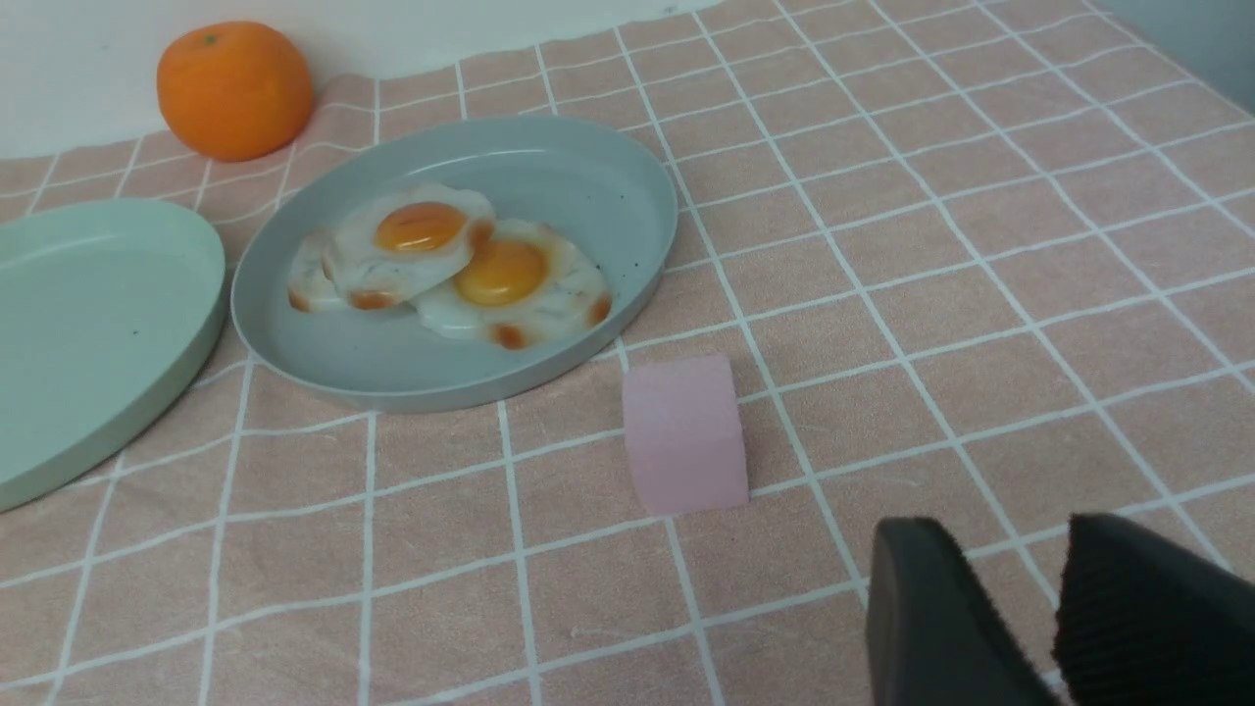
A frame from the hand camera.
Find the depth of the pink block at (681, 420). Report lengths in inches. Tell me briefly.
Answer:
From where the picture was taken, the pink block at (681, 420) is about 10.5 inches away.
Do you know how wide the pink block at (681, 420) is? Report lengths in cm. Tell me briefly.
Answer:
The pink block at (681, 420) has a width of 3.5 centimeters.
